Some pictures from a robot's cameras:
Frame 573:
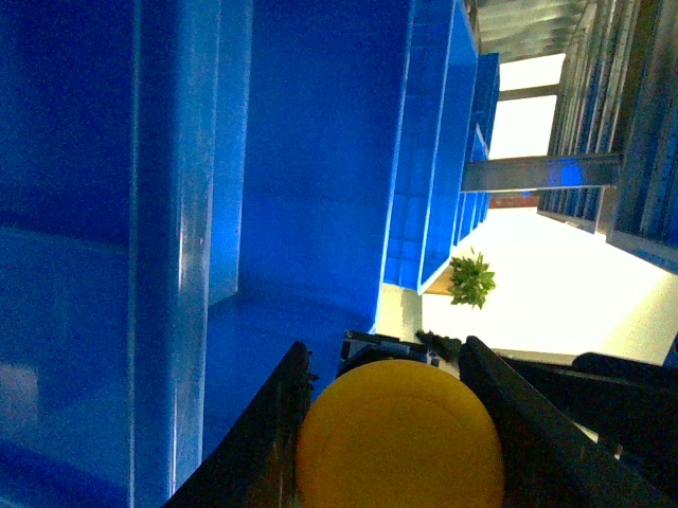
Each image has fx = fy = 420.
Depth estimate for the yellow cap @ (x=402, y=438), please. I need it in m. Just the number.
0.073
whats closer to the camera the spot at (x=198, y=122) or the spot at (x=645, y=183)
spot at (x=198, y=122)
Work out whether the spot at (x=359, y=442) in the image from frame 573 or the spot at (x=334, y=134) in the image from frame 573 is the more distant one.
spot at (x=334, y=134) in the image from frame 573
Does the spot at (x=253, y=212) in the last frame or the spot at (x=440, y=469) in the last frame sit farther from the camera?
spot at (x=253, y=212) in the last frame
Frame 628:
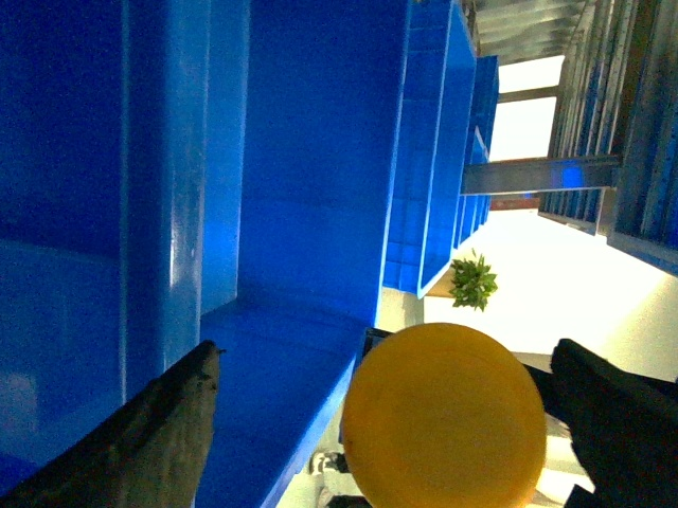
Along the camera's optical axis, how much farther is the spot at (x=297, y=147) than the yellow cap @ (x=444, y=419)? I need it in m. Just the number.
0.343
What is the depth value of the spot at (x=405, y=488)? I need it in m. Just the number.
0.094
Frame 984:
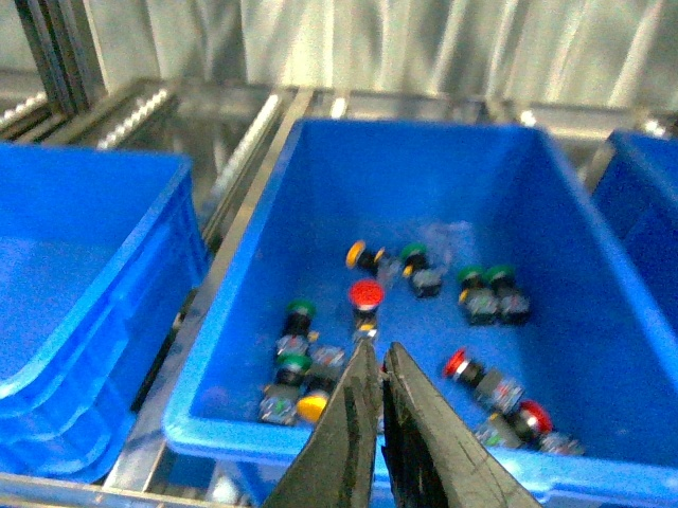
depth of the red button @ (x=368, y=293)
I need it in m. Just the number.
0.511
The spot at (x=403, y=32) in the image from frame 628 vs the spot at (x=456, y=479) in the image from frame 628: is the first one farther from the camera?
yep
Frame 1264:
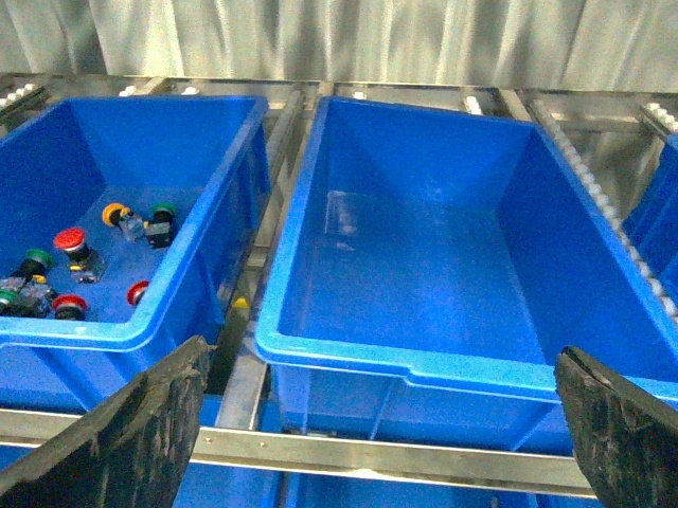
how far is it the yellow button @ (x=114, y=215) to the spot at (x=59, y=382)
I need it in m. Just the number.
0.338
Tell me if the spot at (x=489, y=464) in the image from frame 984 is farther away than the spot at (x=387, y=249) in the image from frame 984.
nope
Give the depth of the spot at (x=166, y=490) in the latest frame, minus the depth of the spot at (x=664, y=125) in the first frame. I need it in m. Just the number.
-0.747
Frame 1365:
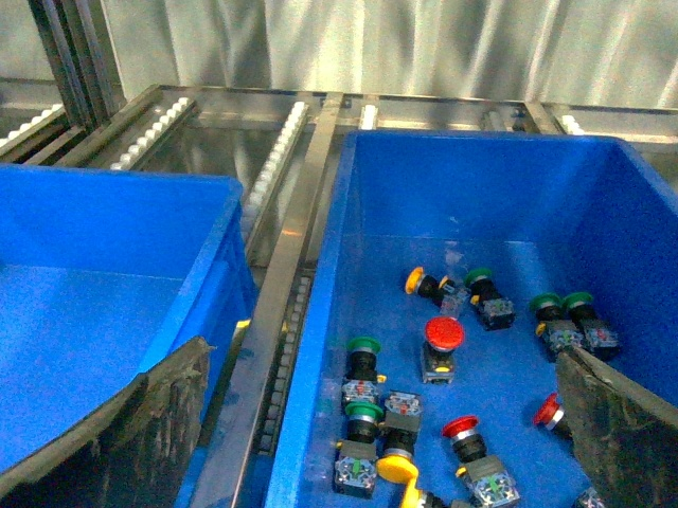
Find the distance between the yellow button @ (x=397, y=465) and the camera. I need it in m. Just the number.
0.363
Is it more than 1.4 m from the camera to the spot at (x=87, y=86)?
nope
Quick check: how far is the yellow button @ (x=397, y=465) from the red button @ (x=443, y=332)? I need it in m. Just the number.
0.144
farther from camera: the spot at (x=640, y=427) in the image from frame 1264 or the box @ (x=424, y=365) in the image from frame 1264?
box @ (x=424, y=365) in the image from frame 1264
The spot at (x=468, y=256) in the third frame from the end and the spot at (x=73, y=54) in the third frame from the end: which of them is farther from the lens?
spot at (x=73, y=54) in the third frame from the end
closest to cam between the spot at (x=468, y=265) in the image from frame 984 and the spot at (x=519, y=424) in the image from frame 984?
spot at (x=519, y=424) in the image from frame 984
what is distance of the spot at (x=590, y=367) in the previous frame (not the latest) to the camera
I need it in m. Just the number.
0.089
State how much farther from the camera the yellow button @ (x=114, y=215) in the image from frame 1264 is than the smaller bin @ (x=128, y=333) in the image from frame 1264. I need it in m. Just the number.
0.348
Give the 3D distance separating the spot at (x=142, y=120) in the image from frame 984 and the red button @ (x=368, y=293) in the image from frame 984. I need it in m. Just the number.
0.704
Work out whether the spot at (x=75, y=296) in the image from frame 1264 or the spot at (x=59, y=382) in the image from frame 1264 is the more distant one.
spot at (x=75, y=296) in the image from frame 1264
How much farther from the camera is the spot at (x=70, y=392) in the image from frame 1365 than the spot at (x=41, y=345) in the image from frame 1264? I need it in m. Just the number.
0.130
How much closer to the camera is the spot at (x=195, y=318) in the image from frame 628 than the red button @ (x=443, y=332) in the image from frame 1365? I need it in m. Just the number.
0.323
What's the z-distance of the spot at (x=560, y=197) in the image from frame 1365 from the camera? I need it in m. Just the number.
0.587
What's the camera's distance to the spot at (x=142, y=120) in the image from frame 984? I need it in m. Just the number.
0.914
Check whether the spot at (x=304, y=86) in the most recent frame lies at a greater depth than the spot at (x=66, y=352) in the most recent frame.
yep
